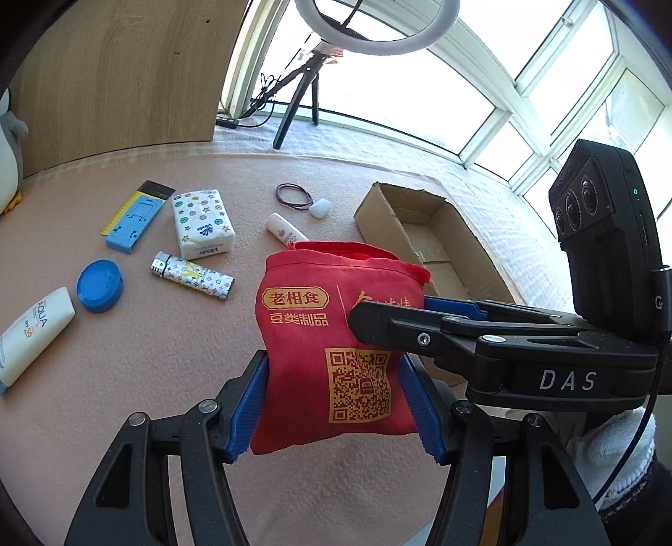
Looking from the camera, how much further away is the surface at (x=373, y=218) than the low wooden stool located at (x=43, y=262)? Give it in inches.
no low wooden stool in this image
